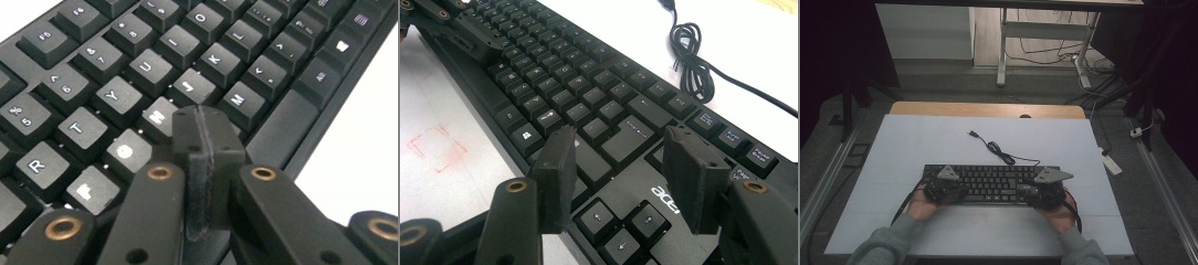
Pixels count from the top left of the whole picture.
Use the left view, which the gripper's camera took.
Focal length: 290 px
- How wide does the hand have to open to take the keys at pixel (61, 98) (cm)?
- 1.6 cm
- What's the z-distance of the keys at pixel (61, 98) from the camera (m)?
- 0.106 m
